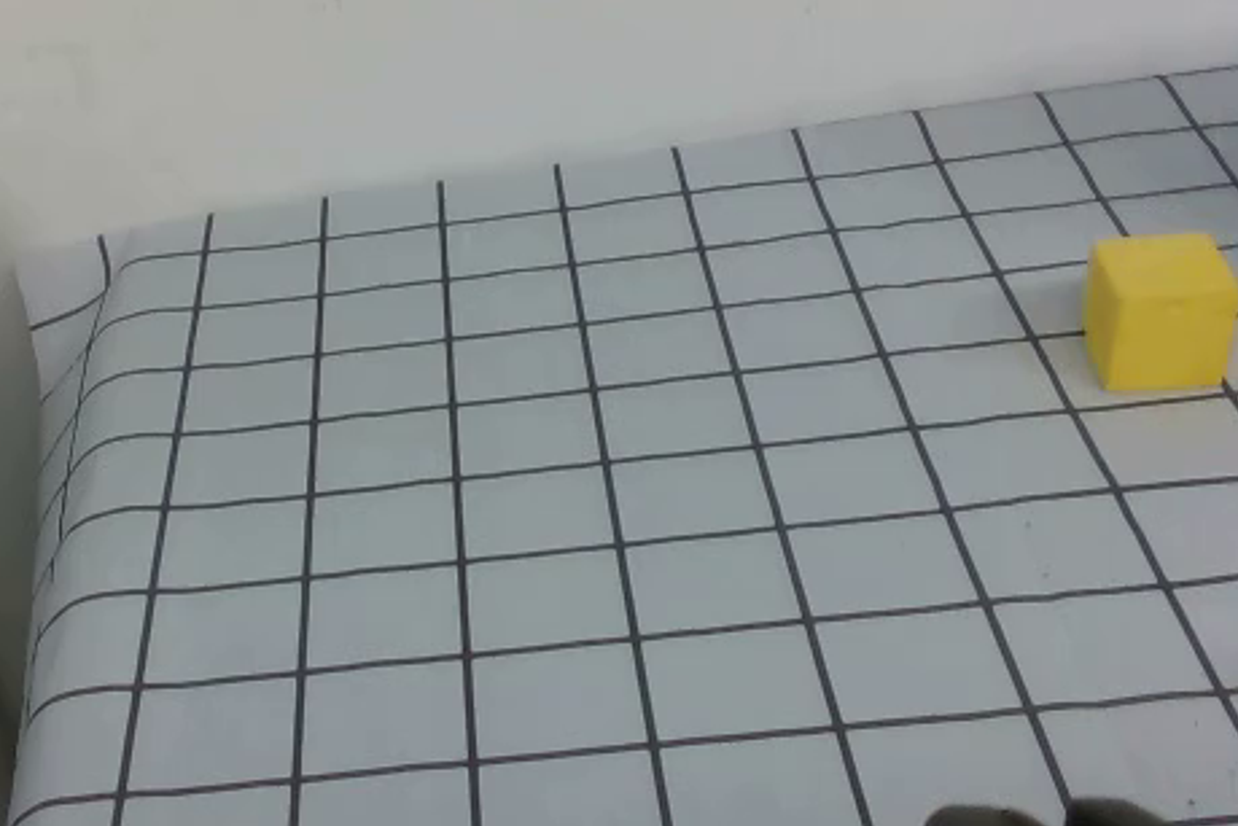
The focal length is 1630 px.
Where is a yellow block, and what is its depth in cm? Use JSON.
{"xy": [1158, 291], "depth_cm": 51.1}
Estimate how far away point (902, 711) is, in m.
0.437
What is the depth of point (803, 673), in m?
0.452
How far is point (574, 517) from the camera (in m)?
0.514
